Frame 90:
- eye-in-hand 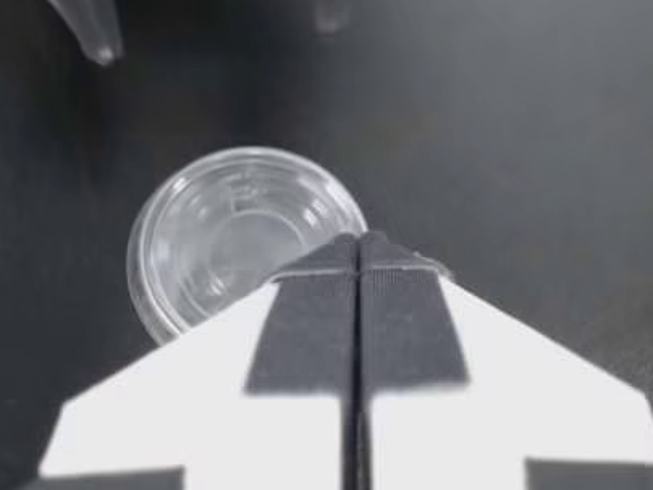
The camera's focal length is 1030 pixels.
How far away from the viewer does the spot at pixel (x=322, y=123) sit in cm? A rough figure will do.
23 cm
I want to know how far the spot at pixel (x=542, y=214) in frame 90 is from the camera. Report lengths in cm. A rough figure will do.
23 cm
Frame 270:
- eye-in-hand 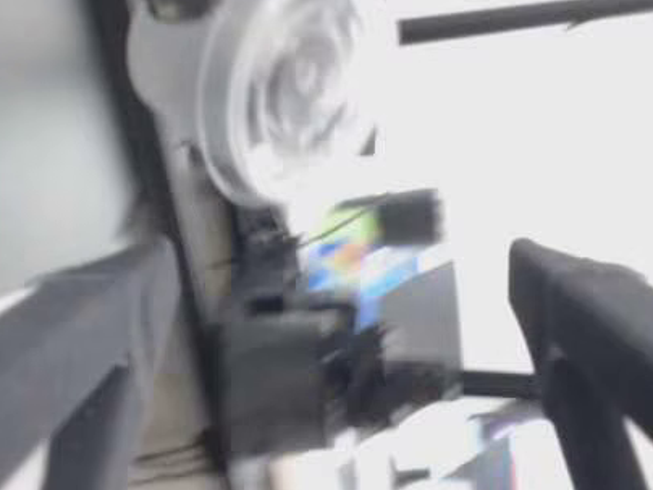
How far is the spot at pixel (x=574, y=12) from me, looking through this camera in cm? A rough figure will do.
69 cm
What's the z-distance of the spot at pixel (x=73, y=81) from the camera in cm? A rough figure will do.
49 cm
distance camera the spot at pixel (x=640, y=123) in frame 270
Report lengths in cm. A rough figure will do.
93 cm
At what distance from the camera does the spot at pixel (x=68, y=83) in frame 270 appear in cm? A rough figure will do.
49 cm
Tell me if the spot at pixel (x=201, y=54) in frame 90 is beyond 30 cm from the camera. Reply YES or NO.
NO
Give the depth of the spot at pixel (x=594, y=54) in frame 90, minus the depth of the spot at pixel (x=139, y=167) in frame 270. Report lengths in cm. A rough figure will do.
-34 cm
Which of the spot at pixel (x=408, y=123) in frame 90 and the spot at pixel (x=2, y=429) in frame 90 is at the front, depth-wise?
the spot at pixel (x=2, y=429) in frame 90
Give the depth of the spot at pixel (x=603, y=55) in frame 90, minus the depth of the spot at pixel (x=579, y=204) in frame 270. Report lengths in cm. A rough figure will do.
-72 cm
